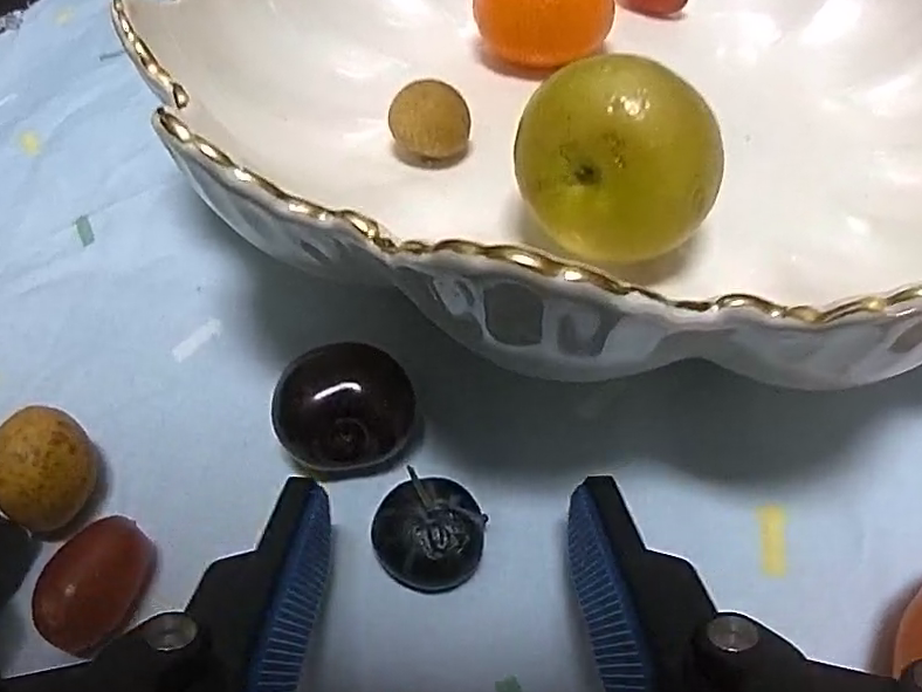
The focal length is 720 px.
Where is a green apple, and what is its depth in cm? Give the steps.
Location: (617, 155)
Edge pixels: (550, 77), (687, 240)
Span in pixels = sqrt((687 - 550)^2 + (240 - 77)^2) = 213 px
Actual span: about 4.6 cm
Depth = focal length * actual span / span in pixels = 720 * 4.6 / 213 = 15.5 cm
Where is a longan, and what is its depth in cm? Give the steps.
Location: (428, 122)
Edge pixels: (429, 79), (429, 166)
Span in pixels = 166 - 79 = 87 px
Actual span: about 2.4 cm
Depth = focal length * actual span / span in pixels = 720 * 2.4 / 87 = 19.9 cm
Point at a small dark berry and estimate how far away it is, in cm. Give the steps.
Location: (428, 536)
Edge pixels: (371, 524), (484, 544)
Span in pixels = sqrt((484 - 371)^2 + (544 - 524)^2) = 115 px
Actual span: about 2.1 cm
Depth = focal length * actual span / span in pixels = 720 * 2.1 / 115 = 13.1 cm
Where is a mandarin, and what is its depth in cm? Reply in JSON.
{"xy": [539, 11], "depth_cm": 21.3}
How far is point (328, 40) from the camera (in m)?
0.23
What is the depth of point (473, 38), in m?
0.25
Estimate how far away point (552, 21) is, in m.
0.21
